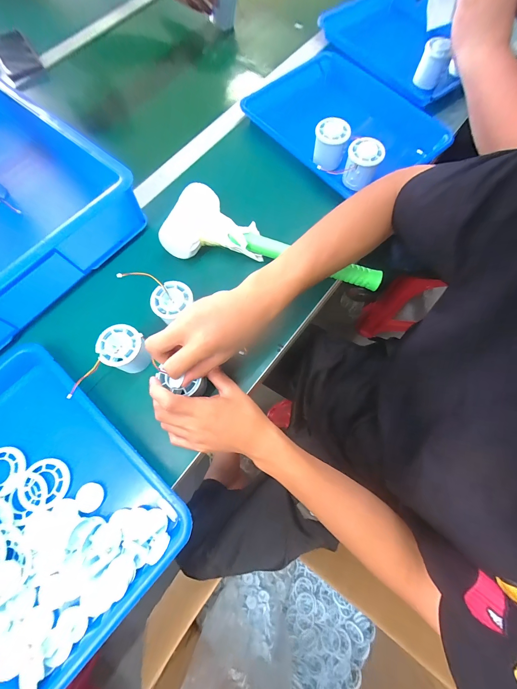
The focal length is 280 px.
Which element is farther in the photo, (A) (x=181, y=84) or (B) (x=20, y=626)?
(A) (x=181, y=84)

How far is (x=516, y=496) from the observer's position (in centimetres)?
19.8

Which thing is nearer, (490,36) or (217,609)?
(490,36)

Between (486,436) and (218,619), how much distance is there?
927 mm

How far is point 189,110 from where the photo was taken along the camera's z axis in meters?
1.03

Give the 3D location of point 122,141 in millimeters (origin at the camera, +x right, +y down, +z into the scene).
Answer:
(-607, -903, 1247)

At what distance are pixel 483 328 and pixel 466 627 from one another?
25.0cm

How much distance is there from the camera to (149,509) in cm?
33.6

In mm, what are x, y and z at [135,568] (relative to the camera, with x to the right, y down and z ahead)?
(-137, 250, 312)

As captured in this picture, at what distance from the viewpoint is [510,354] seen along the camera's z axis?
211 millimetres

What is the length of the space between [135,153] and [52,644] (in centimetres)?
161.1

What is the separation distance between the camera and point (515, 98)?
42.1 centimetres

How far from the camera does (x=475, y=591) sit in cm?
25.3

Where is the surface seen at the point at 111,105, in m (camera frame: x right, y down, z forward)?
(-0.564, -0.916, 1.074)

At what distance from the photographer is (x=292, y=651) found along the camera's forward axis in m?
0.80

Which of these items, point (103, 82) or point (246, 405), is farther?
point (103, 82)

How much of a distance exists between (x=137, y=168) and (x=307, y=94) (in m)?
1.09

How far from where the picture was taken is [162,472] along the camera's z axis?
1.186ft

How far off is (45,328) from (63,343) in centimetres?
3.2

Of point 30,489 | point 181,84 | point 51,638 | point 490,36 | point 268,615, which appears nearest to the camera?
point 51,638

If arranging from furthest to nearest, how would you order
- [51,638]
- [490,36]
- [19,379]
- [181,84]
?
1. [181,84]
2. [490,36]
3. [19,379]
4. [51,638]

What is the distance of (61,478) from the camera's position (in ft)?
1.14

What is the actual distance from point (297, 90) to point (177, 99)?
2.041 ft
